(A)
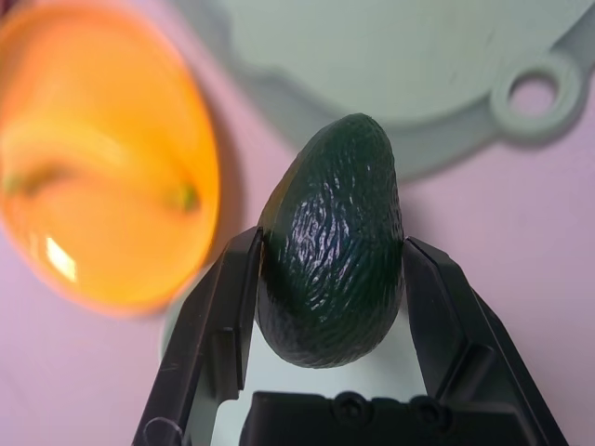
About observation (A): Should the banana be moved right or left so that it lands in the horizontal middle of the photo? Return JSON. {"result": "right"}
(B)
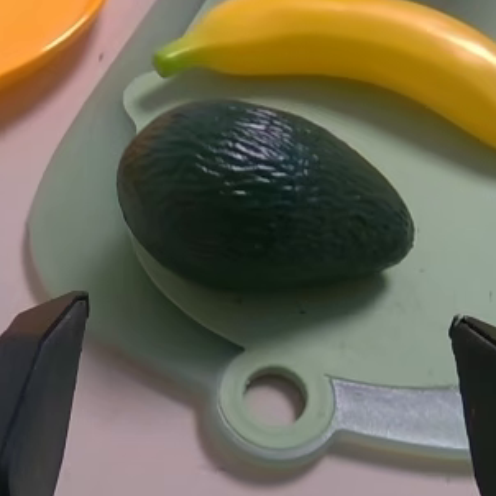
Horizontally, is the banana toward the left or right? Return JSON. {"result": "right"}
